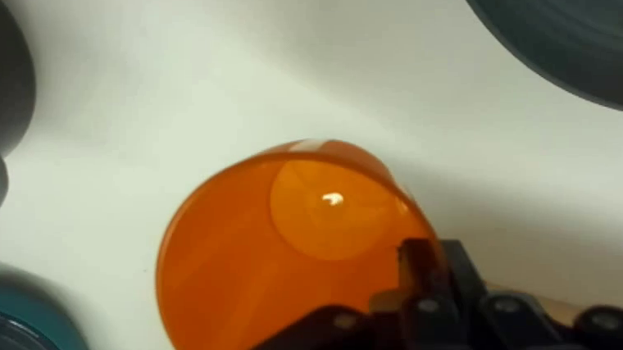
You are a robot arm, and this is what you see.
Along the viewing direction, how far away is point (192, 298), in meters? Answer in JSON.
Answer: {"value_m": 0.185}
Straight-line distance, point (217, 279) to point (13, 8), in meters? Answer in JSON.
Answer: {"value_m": 0.176}
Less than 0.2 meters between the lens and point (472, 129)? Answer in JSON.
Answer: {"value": false}
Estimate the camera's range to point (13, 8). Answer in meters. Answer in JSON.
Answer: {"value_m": 0.281}
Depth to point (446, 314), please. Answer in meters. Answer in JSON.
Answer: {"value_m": 0.122}
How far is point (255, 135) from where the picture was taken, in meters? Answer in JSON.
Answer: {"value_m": 0.309}
